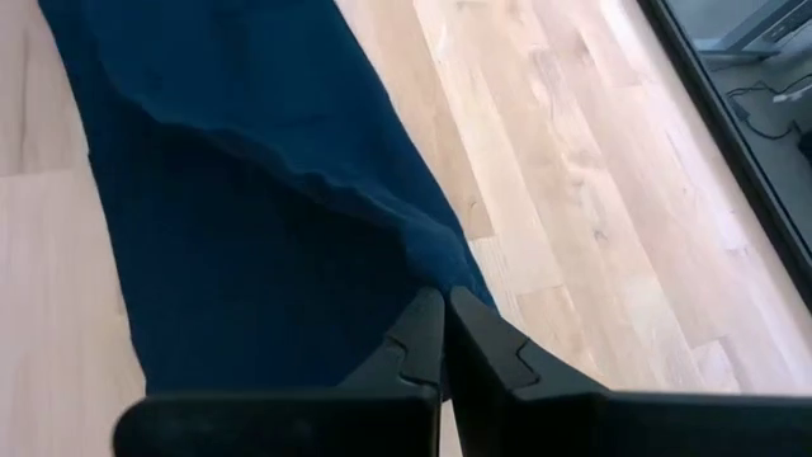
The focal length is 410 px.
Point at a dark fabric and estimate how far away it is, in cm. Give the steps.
Position in the image: (283, 224)
Edge pixels: (106, 214), (403, 133)
Size in the image = √((403 - 106)² + (214 - 133)²) = 308 px
True size ≈ 21.1 cm
Distance from the camera = focal length · true size / size in the image = 410 · 21.1 / 308 = 28.1 cm
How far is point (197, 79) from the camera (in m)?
0.306
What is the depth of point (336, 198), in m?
0.288
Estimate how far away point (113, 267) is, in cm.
25.1
